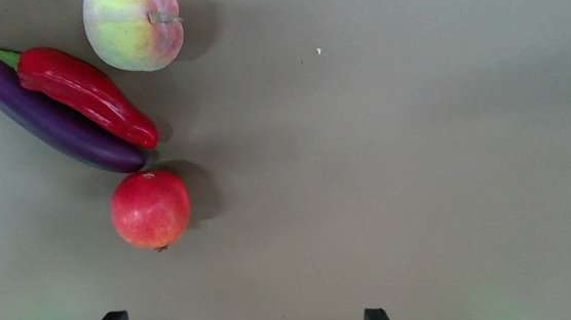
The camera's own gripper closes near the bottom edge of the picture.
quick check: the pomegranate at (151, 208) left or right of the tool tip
Left, judging by the image.
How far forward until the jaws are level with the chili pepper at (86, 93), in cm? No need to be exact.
The chili pepper at (86, 93): 20 cm.
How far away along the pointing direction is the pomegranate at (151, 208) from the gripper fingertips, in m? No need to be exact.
0.22 m along the approach axis.
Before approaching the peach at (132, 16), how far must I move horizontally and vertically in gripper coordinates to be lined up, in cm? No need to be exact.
Move the gripper 9 cm left and 16 cm up.
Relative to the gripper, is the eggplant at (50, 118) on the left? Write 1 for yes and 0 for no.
1
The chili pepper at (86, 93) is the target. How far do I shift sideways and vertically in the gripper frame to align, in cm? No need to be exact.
Move 15 cm left and 11 cm up.
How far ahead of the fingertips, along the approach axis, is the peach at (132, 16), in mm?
135 mm in the pointing direction.
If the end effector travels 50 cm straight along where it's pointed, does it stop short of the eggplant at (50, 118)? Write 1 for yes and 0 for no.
0
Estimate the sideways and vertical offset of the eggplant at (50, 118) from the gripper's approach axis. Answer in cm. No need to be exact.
Go 18 cm left and 8 cm up.
